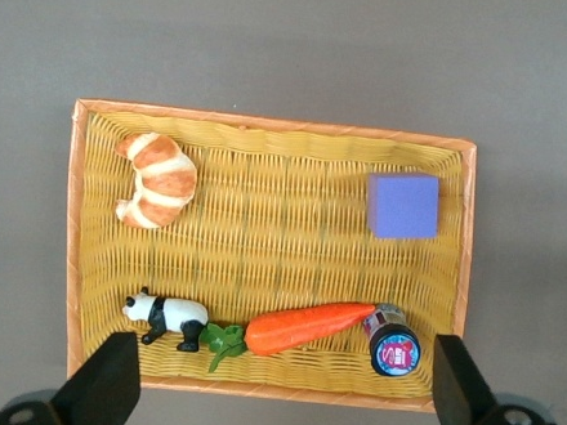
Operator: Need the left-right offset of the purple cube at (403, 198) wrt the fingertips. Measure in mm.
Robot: Right 94 mm
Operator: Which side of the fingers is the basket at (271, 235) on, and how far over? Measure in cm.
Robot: Left 4.1 cm
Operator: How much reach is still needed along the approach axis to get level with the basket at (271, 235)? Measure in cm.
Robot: About 38.2 cm
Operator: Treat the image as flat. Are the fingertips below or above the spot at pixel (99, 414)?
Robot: Above
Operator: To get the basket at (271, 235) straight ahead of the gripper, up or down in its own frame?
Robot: Down
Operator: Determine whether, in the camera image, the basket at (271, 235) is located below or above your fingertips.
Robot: Above
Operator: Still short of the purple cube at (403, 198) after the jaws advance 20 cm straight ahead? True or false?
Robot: True
